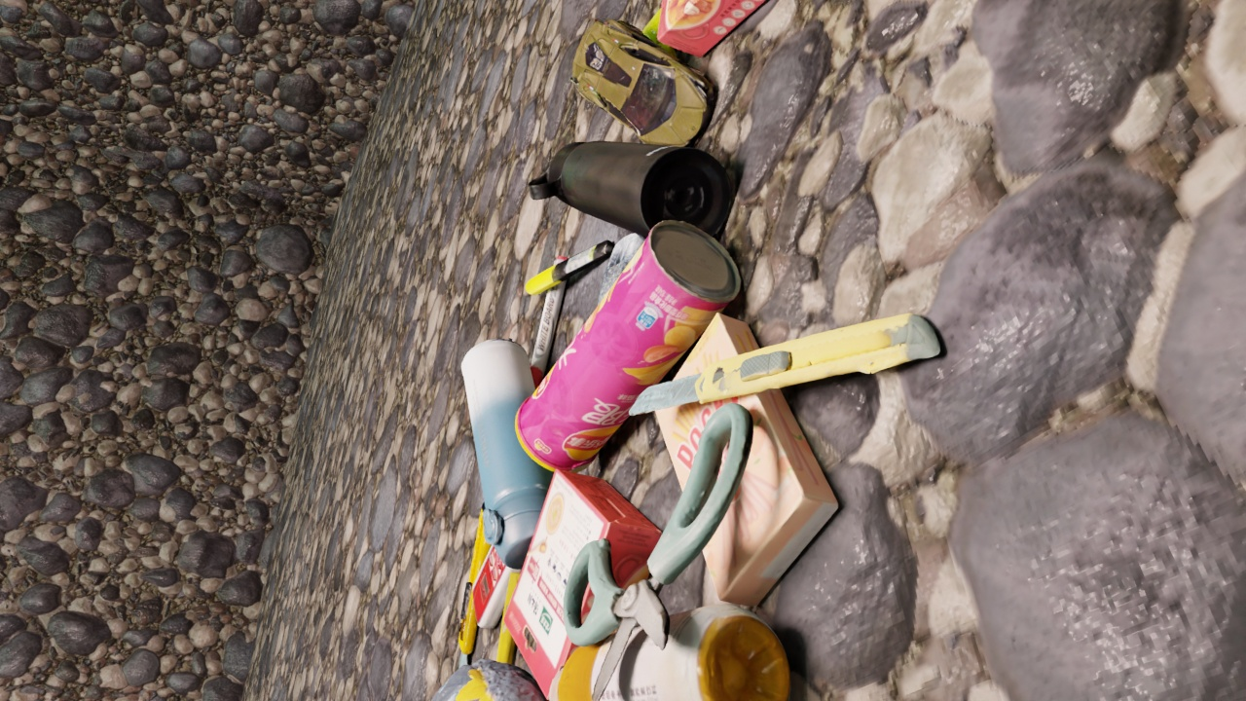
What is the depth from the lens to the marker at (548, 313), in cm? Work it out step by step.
Edge pixels: (555, 259), (540, 382)
Physical size across the view ≈ 11.9 cm
Apparent size = √((555 − 540)² + (382 − 259)²) = 124 px
Focal length ≈ 890 px
Depth = focal length × physical size ÷ apparent size = 890 × 11.9 ÷ 124 = 85.4 cm
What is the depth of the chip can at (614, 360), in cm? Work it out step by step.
Edge pixels: (714, 238), (525, 452)
Physical size across the view ≈ 20.2 cm
Apparent size = √((714 − 525)² + (452 − 238)²) = 286 px
Depth = focal length × physical size ÷ apparent size = 890 × 20.2 ÷ 286 = 62.9 cm
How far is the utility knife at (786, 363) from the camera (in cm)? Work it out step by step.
Edge pixels: (635, 400), (937, 332)
Physical size across the view ≈ 16.6 cm
Apparent size = √((937 − 635)² + (400 − 332)²) = 310 px
Depth = focal length × physical size ÷ apparent size = 890 × 16.6 ÷ 310 = 47.7 cm
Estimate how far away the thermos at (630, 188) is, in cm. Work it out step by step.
Edge pixels: (528, 183), (733, 200)
Physical size across the view ≈ 16.2 cm
Apparent size = √((733 − 528)² + (200 − 183)²) = 206 px
Depth = focal length × physical size ÷ apparent size = 890 × 16.2 ÷ 206 = 70.0 cm
